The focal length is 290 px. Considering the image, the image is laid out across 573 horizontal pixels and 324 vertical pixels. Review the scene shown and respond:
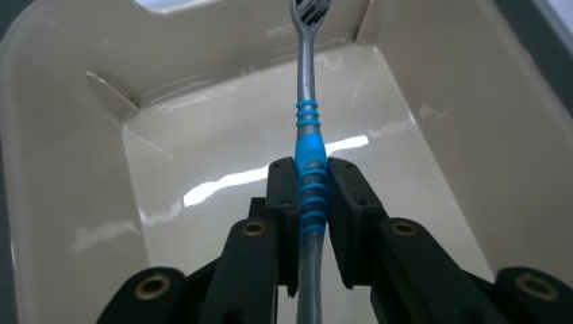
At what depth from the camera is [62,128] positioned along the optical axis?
129 millimetres

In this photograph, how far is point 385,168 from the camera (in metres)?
0.172

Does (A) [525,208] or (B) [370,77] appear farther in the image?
(B) [370,77]

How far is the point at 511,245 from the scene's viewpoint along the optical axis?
5.46 inches

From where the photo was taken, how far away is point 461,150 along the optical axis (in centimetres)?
15.1

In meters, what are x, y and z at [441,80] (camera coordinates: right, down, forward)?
(0.079, -0.042, 0.149)

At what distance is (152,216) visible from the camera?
0.168m

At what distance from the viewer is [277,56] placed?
7.41 inches

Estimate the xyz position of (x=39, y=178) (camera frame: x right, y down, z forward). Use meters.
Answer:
(-0.092, 0.006, 0.108)

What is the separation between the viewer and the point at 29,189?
0.334ft

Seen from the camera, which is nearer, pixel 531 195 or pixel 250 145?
pixel 531 195

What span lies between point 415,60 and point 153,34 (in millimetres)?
140

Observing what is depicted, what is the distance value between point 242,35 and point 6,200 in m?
0.131

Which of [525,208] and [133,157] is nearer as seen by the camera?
[525,208]

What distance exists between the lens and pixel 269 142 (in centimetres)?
17.7

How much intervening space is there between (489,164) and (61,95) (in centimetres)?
20.0

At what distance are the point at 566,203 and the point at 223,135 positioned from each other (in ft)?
0.531
